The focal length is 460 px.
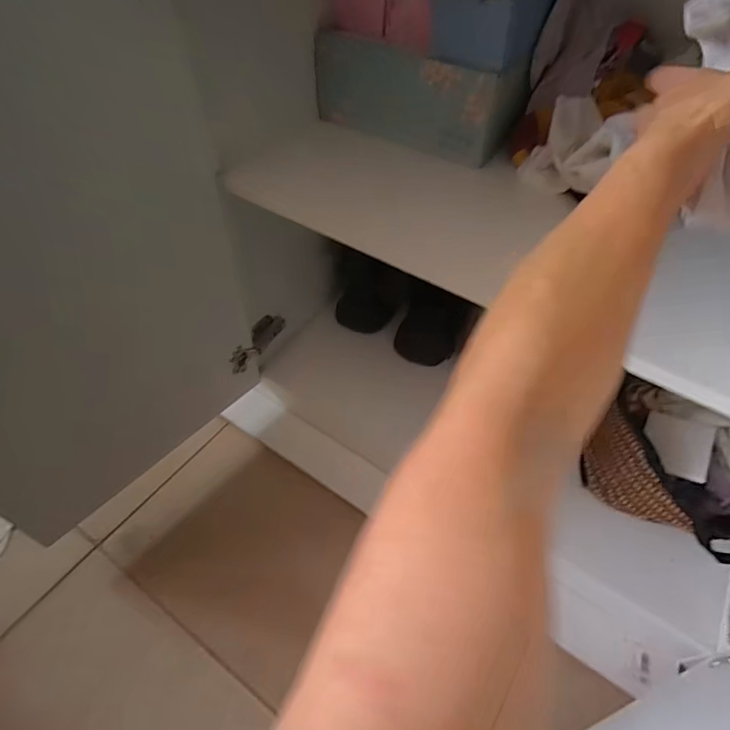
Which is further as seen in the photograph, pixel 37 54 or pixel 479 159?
pixel 479 159

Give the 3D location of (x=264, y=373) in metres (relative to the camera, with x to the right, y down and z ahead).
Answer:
(-0.180, 0.015, 0.829)

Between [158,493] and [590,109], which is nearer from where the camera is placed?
[590,109]

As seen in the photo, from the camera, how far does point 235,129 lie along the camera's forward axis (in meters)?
0.59

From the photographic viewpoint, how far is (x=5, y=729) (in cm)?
62.9

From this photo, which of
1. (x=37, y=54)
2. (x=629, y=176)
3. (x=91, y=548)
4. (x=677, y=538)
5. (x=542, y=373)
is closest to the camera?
(x=542, y=373)

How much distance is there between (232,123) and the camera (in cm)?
58.2

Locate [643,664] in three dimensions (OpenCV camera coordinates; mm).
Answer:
(381, 409, 631)

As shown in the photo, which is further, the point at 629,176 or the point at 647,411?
the point at 647,411

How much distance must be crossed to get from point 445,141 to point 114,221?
41.9 cm

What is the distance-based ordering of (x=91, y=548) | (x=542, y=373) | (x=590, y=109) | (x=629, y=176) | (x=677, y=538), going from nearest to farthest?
(x=542, y=373) → (x=629, y=176) → (x=590, y=109) → (x=677, y=538) → (x=91, y=548)

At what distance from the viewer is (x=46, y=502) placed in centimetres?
63.6

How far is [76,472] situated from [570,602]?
2.375ft

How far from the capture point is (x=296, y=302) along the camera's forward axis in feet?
2.72

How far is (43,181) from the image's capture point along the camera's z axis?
0.41 meters

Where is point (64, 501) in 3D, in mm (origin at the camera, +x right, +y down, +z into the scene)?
(-434, 197, 666)

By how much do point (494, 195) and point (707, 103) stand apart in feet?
1.22

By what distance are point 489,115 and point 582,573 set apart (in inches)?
25.25

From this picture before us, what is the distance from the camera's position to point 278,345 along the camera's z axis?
81.6cm

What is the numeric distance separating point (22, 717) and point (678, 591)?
938mm

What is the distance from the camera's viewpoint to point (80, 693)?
0.70 metres

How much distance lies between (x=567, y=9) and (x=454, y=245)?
29.1 centimetres

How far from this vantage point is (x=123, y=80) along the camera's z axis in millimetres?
547
